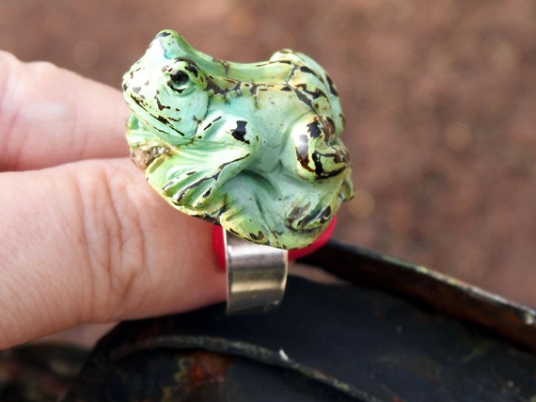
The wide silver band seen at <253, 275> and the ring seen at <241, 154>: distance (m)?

~0.017 metres

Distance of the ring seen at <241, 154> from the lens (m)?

~0.131 metres

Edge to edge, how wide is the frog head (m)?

~0.010 metres

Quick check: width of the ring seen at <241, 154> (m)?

~0.025 metres

